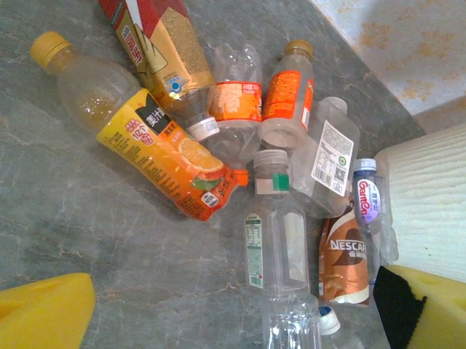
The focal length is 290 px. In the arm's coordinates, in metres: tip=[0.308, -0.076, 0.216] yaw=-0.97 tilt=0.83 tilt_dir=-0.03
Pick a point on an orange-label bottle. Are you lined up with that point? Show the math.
Orange-label bottle: pixel (140, 132)
Where the gripper would land if lowered straight down: (115, 249)
Error right in the picture ≈ 0.003 m
Error up in the picture ≈ 0.096 m
Picture right, in the arm's axes = (cos(yaw), sin(yaw)) = (cos(-0.97), sin(-0.97)) = (0.565, -0.825)
Picture up, in the arm's axes = (-sin(yaw), cos(yaw)) = (0.825, 0.565)
Move = error right × picture right + error up × picture up = 0.003 × (0.565, -0.825) + 0.096 × (0.825, 0.565) = (0.081, 0.052) m
Target = tip + move = (0.308, -0.076) + (0.081, 0.052) = (0.389, -0.024) m
Distance to move = √(0.081² + 0.052²) = 0.096 m
Lined up (within 0.02 m)? 0.096 ≥ 0.02, so no
